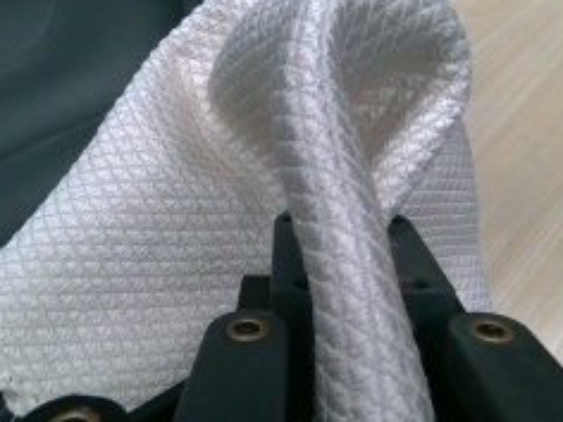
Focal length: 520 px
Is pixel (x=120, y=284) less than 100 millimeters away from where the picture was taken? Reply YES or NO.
NO.
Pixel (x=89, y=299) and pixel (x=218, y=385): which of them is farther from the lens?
Pixel (x=89, y=299).
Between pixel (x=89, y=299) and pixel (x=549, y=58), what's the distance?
Approx. 266 millimeters.
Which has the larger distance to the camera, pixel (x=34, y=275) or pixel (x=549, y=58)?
Pixel (x=549, y=58).
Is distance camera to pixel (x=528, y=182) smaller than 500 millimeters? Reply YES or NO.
YES.
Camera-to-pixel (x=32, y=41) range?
Approx. 269 millimeters.
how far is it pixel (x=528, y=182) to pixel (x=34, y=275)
Approx. 219 millimeters.
